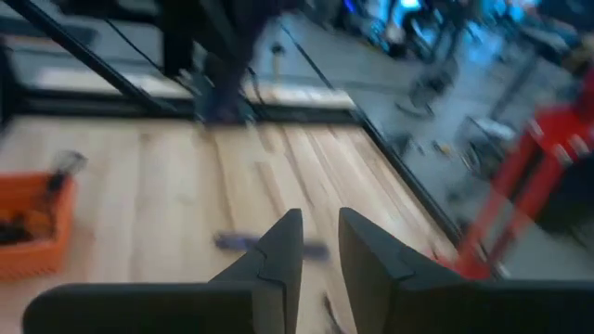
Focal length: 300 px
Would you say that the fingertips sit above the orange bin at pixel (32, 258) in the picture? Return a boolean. true
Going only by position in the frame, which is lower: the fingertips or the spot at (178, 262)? the spot at (178, 262)
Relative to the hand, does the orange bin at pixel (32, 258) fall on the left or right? left
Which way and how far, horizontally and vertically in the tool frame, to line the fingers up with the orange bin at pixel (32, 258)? 11.0 in to the left; 5.4 in down
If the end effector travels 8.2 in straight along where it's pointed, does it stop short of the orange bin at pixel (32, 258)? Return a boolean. false
